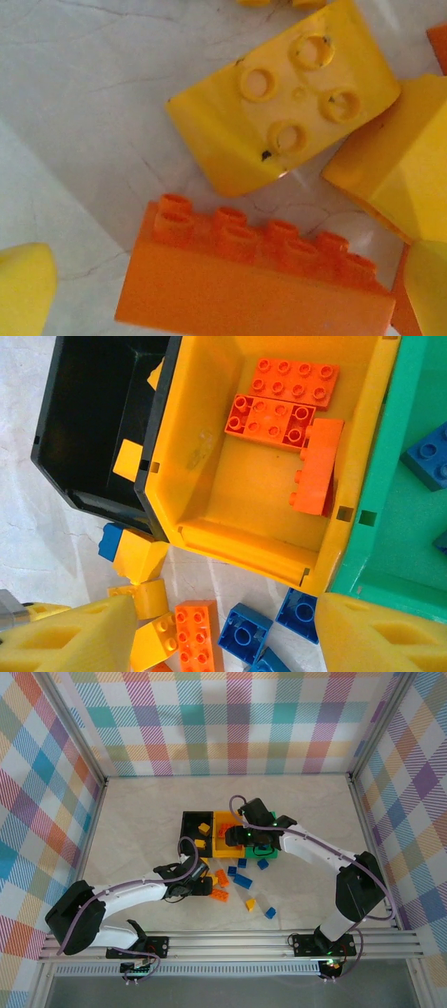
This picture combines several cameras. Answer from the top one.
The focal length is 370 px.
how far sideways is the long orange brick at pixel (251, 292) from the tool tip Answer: 0.005 m to the right.
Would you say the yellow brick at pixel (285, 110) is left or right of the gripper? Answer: Right.
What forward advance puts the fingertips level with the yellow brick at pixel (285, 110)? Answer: Approx. 0.018 m.
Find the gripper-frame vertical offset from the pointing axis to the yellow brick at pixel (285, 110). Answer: 0.033 m up.
